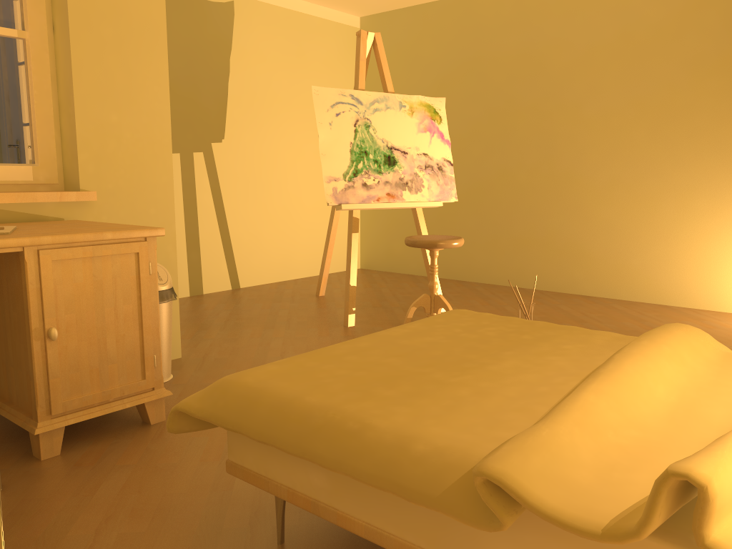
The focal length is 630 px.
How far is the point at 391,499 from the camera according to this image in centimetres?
123

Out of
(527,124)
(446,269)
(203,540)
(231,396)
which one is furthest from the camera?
(446,269)

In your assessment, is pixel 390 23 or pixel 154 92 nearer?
pixel 154 92

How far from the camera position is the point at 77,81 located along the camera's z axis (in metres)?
2.67

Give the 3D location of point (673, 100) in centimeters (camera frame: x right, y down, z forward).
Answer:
(210, -119, 433)

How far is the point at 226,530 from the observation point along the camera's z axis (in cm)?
163

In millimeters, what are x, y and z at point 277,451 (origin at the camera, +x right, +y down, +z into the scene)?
(-200, 401, 1436)

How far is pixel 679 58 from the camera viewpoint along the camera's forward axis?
4.28m

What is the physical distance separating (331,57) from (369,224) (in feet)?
5.22

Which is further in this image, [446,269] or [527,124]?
[446,269]

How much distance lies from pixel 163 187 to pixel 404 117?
5.81 ft

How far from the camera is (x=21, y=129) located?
8.74 ft

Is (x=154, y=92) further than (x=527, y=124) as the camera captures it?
No

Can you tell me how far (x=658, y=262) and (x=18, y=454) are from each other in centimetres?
409

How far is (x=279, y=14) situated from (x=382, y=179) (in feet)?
7.09

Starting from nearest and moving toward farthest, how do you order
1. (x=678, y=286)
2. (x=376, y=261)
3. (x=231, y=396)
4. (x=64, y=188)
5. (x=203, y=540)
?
(x=231, y=396), (x=203, y=540), (x=64, y=188), (x=678, y=286), (x=376, y=261)

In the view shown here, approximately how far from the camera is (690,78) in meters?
4.25

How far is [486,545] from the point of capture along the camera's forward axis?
1.10 m

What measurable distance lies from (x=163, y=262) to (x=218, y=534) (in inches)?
68.2

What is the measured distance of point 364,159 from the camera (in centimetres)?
394

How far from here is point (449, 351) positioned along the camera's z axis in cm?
174

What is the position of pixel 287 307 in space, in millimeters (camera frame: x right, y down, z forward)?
(-555, 228, 4452)

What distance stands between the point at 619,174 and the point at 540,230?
0.74 m
